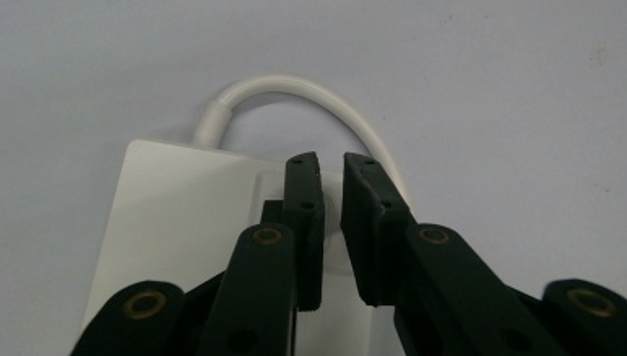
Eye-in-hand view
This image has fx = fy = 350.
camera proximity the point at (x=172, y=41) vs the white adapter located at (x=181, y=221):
the white adapter located at (x=181, y=221)
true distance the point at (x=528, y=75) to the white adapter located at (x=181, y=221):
16.8 centimetres
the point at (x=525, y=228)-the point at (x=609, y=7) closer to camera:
the point at (x=525, y=228)
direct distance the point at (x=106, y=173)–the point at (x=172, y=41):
6.1 centimetres
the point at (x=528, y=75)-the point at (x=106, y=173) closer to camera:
the point at (x=106, y=173)
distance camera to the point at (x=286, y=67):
15.2 centimetres
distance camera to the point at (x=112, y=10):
14.5 centimetres
